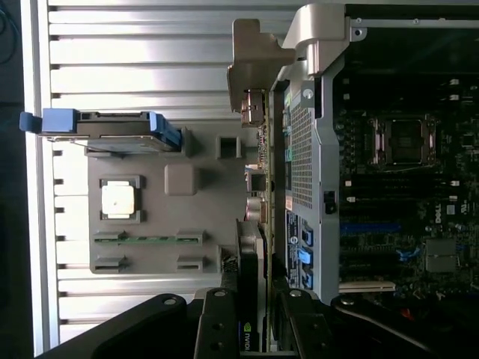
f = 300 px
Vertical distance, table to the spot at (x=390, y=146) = 1.7 centimeters.
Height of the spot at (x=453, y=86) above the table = 2.0 centimeters.
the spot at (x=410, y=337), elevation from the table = 33.6 centimeters.
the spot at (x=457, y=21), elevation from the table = 16.2 centimeters.
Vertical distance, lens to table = 41.5 centimeters.
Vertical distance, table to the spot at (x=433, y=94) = 1.5 centimeters.
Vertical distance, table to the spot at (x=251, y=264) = 28.3 centimeters.
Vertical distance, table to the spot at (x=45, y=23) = 0.0 centimeters.
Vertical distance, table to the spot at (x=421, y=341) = 33.8 centimeters.
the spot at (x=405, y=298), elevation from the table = 1.5 centimeters.
